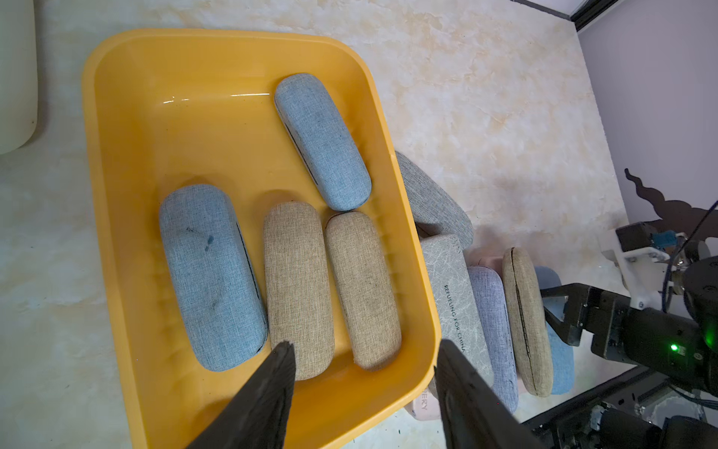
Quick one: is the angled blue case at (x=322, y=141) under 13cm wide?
yep
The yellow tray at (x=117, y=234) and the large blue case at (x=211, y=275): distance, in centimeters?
about 7.0cm
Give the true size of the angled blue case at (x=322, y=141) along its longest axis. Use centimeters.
about 15.6cm
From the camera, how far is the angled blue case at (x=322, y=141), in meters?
about 0.274m
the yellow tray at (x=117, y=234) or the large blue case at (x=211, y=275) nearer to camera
the yellow tray
